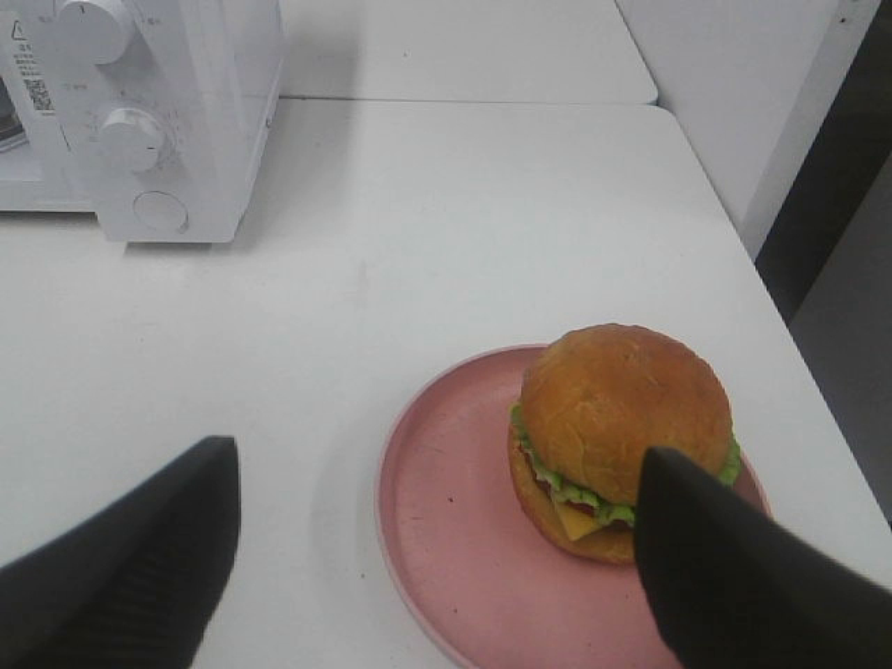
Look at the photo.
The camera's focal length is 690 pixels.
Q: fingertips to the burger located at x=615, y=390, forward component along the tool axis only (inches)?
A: 7
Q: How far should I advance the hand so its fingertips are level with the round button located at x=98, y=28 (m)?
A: 0.31
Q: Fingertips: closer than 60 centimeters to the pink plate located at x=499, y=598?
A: yes
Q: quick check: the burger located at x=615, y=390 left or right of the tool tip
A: right
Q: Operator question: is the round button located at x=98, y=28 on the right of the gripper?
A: no
